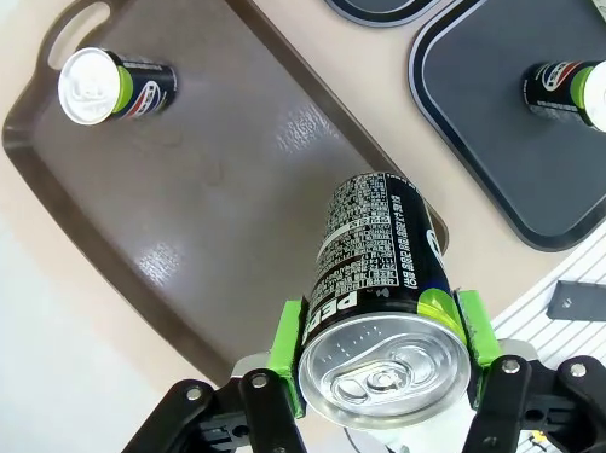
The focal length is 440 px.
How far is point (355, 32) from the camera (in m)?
0.366
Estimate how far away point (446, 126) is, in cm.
38.7
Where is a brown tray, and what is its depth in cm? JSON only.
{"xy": [195, 202], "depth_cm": 39.0}
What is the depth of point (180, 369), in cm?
43.6
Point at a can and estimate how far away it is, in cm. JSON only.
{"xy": [385, 359], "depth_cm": 10.9}
